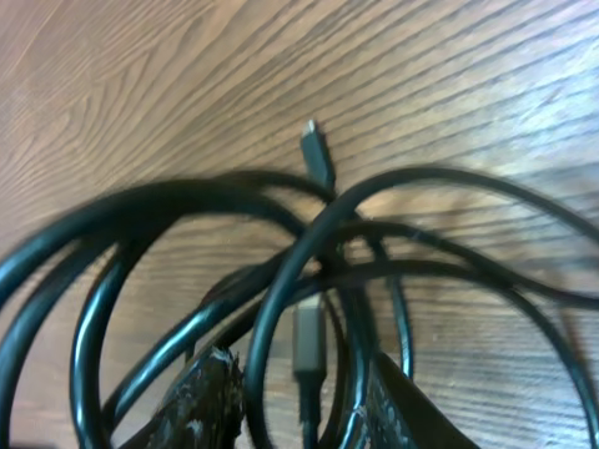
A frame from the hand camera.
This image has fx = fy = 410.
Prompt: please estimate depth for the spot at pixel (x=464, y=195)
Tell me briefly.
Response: It's about 6.0 inches away.

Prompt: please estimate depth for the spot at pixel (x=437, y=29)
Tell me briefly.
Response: It's about 6.0 inches away.

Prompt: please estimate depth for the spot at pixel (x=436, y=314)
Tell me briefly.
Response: It's about 6.4 inches away.

